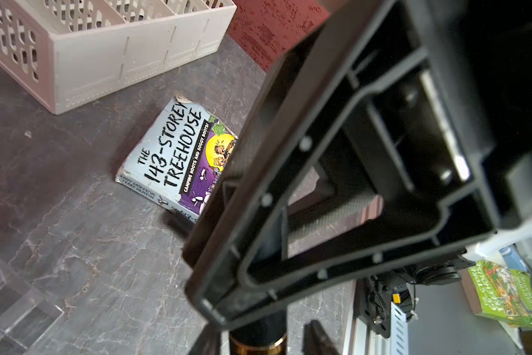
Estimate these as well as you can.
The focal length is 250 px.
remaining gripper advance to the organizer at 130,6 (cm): 35
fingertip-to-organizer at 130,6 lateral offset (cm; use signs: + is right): -18
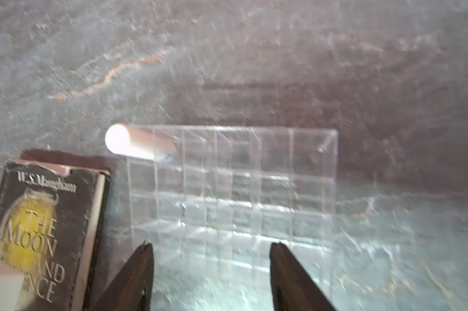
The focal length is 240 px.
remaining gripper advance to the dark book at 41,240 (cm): 11
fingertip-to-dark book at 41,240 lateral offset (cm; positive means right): -18
